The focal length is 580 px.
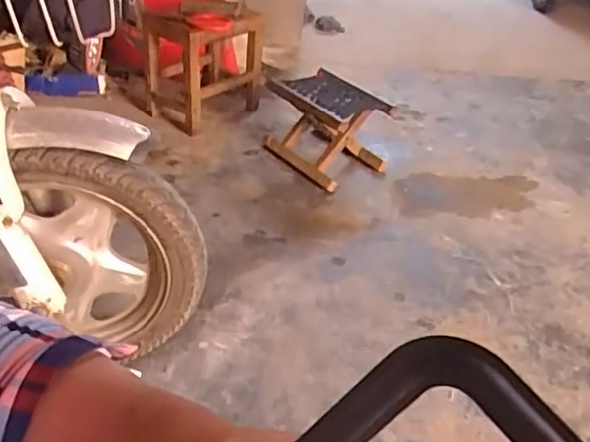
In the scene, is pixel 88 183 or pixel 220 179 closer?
pixel 88 183

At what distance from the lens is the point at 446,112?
1931 mm

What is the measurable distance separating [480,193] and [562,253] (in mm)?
260

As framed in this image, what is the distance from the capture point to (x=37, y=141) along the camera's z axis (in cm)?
71.9

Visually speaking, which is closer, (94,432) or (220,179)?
(94,432)

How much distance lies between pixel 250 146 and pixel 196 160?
155mm

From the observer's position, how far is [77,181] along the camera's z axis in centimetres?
75.8

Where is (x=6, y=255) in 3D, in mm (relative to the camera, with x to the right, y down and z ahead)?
(-349, 41, 734)

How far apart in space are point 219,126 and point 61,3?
3.867 feet

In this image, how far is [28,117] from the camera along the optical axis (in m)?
0.724

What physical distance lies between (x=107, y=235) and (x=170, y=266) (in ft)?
0.325

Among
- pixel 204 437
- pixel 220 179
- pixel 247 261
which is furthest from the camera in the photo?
pixel 220 179

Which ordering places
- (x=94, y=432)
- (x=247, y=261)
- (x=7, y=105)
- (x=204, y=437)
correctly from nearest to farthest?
(x=204, y=437) < (x=94, y=432) < (x=7, y=105) < (x=247, y=261)

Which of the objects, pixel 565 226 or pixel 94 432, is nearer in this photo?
pixel 94 432

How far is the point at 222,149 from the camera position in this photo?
159.1 centimetres

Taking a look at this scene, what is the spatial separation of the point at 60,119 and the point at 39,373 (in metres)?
0.490

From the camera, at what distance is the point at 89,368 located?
1.040ft

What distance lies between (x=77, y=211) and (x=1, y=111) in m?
0.171

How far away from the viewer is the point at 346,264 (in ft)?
4.055

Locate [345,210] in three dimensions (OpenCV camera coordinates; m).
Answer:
(0.124, -0.027, 1.418)

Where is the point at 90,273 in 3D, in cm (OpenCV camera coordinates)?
(-29.3, 7.4, 86.2)

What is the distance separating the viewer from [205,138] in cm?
163.4

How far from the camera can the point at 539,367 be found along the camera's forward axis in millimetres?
1035
